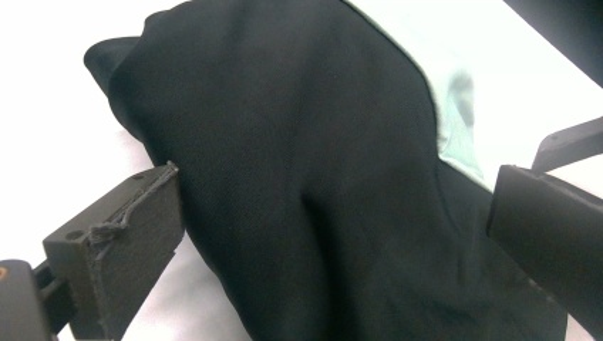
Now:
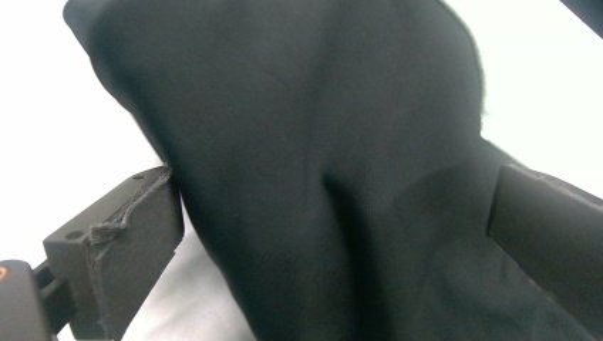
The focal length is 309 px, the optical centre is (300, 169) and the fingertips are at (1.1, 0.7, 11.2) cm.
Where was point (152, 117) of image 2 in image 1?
[160, 149]
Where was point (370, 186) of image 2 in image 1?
[339, 203]
